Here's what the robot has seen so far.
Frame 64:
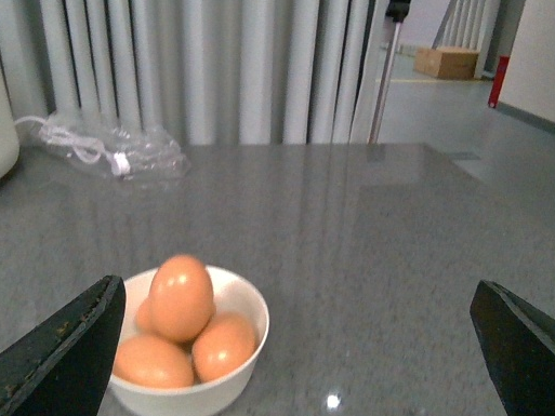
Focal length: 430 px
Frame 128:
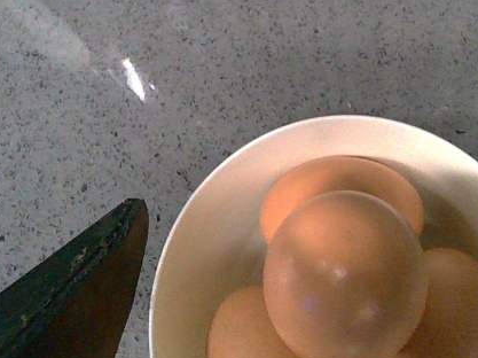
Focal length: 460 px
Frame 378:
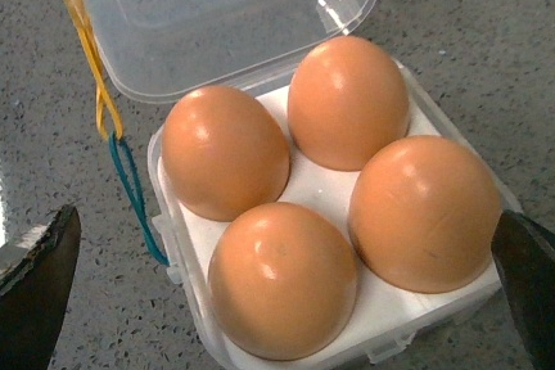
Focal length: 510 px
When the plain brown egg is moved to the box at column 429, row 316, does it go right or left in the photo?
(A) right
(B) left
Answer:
(A)
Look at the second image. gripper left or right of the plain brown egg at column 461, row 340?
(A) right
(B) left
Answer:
(B)
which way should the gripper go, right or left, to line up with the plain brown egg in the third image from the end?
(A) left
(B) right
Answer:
(A)
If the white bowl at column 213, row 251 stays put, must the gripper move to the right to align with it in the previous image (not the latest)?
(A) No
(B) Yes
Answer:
(A)
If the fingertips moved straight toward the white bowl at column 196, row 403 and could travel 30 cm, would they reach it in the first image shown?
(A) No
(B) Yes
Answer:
(B)
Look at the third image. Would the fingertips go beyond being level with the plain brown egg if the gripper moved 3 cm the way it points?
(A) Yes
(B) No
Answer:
(A)
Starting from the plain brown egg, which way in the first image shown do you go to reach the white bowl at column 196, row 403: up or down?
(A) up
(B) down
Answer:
(B)
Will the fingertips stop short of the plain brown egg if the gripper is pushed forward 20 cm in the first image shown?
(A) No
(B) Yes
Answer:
(A)
